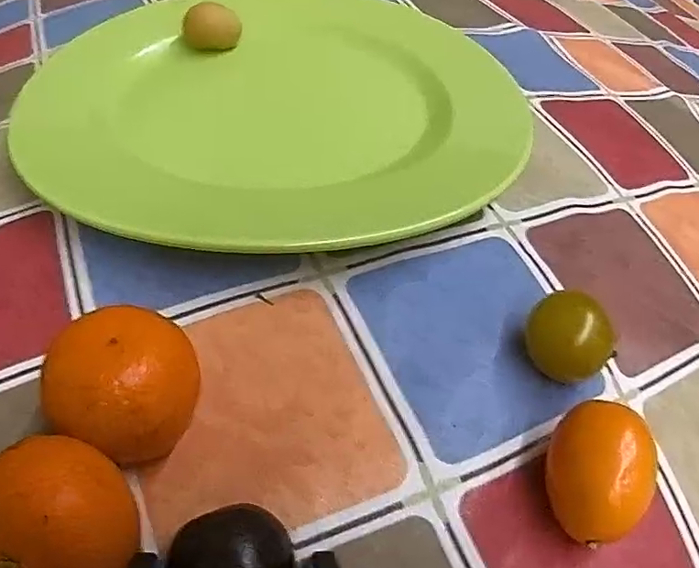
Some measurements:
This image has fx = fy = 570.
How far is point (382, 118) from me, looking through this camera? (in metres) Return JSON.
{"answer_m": 0.239}
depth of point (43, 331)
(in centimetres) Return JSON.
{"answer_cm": 16.0}
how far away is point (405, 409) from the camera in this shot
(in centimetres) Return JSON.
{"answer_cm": 15.5}
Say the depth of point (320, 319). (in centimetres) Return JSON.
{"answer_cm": 17.2}
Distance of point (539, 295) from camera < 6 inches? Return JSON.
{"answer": false}
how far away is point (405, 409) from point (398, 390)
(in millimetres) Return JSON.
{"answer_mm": 6}
